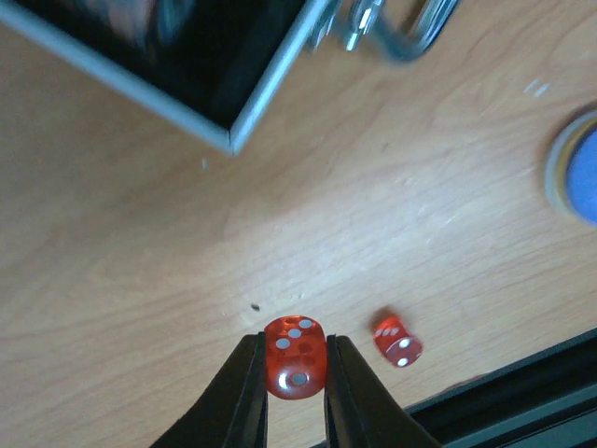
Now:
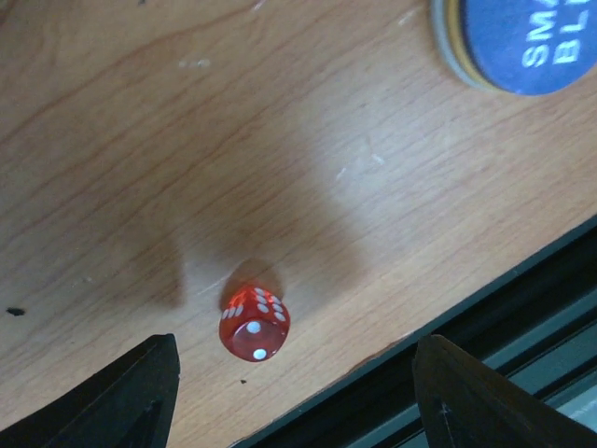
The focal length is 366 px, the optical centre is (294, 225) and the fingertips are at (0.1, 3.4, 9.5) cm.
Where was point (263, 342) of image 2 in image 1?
[408, 354]
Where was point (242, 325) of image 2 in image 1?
[398, 340]
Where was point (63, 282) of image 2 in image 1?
[287, 295]
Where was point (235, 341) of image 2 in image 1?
[388, 350]
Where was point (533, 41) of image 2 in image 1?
out of view
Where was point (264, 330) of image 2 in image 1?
[410, 347]
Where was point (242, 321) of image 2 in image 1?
[398, 338]
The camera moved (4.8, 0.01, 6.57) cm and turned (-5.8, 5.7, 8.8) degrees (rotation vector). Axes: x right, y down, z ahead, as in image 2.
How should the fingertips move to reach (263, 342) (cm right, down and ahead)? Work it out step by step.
Same point in image 1: (408, 354)
Lens distortion: small
With the camera's turn undone = (408, 354) rotated by (5.8, -5.7, -8.8) degrees = (381, 296)
Shift in x = 381 − 263 = 118 px
Pixels from centre = 381 − 294 = 87 px
Depth = (focal length × move right − pixels from centre × move ahead) / shift = (366 × 4.8 − 87 × 6.57) / 118 = (1756.8 − 571.59) / 118 = 1185.21 / 118 = 10.0 cm
Right of the camera = (x − centre x) × depth / focal length = (263 − 294) × 10.0 / 366 = -0.8 cm
Down from the camera = (y − centre y) × depth / focal length = (342 − 225) × 10.0 / 366 = 3.2 cm
From the fingertips = (right, down, depth) − fingertips = (-0.8, 3.2, 10.0) − (0.1, 3.4, 9.5) = (-0.9, -0.2, 0.5) cm
Would the fingertips close on that exact spot? maybe
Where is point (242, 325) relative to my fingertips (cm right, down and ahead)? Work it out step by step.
Same point in image 1: (398, 340)
Lens distortion: small
With the camera's turn undone = (398, 340) rotated by (5.8, -5.7, -8.8) degrees = (370, 285)
Shift in x = 370 − 242 = 128 px
Pixels from centre = 370 − 294 = 76 px
Depth = (focal length × move right − pixels from centre × move ahead) / shift = (366 × 4.8 − 76 × 6.57) / 128 = (1756.8 − 499.32) / 128 = 1257.48 / 128 = 9.8 cm
Right of the camera = (x − centre x) × depth / focal length = (242 − 294) × 9.8 / 366 = -1.4 cm
Down from the camera = (y − centre y) × depth / focal length = (325 − 225) × 9.8 / 366 = 2.7 cm
From the fingertips = (right, down, depth) − fingertips = (-1.4, 2.7, 9.8) − (0.1, 3.4, 9.5) = (-1.5, -0.7, 0.3) cm
Would the fingertips close on that exact spot? maybe
